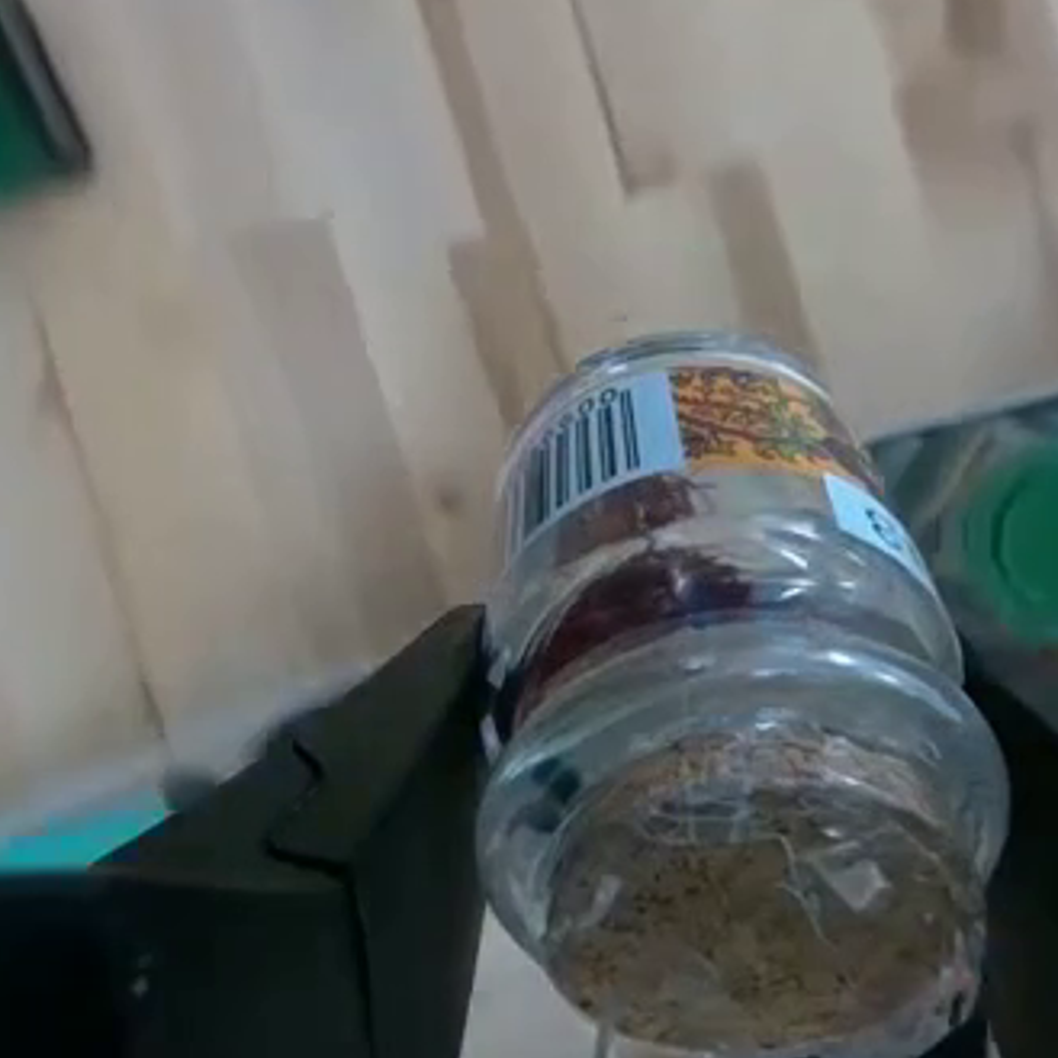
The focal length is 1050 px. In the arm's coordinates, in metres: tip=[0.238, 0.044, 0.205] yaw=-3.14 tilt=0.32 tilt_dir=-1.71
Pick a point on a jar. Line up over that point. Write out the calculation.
Jar: at (744, 811)
Going straight down, the gripper lands at: (723, 661)
Error right in the picture ≈ -0.004 m
Error up in the picture ≈ -0.002 m
Picture right, in the arm's axes = (cos(yaw), sin(yaw)) = (cos(-3.14), sin(-3.14)) = (-1.000, -0.002)
Picture up, in the arm's axes = (-sin(yaw), cos(yaw)) = (0.002, -1.000)
Move = error right · picture right + error up · picture up = -0.004 · (-1.000, -0.002) + (-0.002) · (0.002, -1.000) = (0.004, 0.002) m
Target = tip + move = (0.238, 0.044) + (0.004, 0.002) = (0.242, 0.046) m
Length of the move = √(0.004² + 0.002²) = 0.004 m
Lined up before the move (within 0.02 m)? 0.004 < 0.02, so yes
